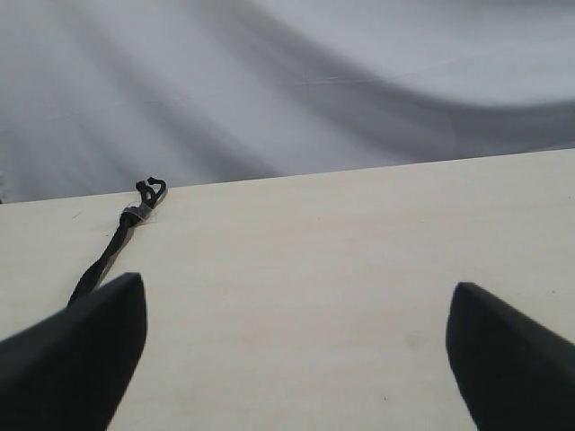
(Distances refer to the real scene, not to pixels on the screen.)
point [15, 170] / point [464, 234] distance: 1.09 meters
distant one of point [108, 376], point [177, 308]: point [177, 308]
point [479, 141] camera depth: 0.98 meters
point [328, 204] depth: 0.62 meters
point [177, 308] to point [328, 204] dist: 0.26 meters
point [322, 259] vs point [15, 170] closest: point [322, 259]
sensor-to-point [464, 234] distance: 0.51 meters
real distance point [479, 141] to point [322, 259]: 0.64 meters
